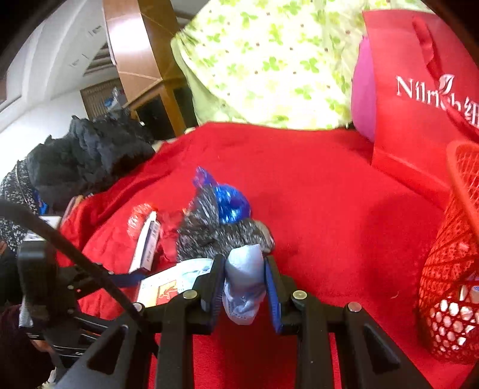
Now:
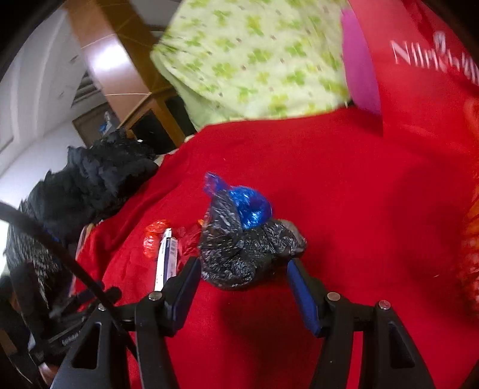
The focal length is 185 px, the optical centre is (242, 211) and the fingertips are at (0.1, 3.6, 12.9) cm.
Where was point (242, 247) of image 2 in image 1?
[216, 238]
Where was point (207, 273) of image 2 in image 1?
[181, 256]
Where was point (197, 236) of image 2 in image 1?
[179, 223]
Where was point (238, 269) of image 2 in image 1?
[209, 256]
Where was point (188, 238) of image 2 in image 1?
[170, 224]
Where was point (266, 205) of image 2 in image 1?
[245, 205]
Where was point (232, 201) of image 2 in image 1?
[215, 196]
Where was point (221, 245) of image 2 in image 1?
[198, 234]
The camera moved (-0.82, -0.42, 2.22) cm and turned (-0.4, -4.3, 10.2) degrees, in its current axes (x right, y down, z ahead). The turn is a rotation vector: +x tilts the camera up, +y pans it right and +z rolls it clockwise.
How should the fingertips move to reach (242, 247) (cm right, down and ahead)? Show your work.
Match in image 1: (216, 238)
Lens distortion: small
With the camera's turn undone = (216, 238) rotated by (0.4, 4.3, -10.2) degrees = (235, 239)
Shift in y = 239 − 247 = -8 px, too small to triangulate
Depth by eye ≈ 18.1 cm
Right of the camera = (x − centre x) × depth / focal length = (242 − 242) × 18.1 / 185 = 0.0 cm
Down from the camera = (y − centre y) × depth / focal length = (247 − 211) × 18.1 / 185 = 3.5 cm
From the fingertips = (right, down, depth) − fingertips = (0.0, 3.5, 18.1) − (0.1, 3.6, 12.9) = (-0.1, -0.1, 5.2) cm
Between the fingers? no
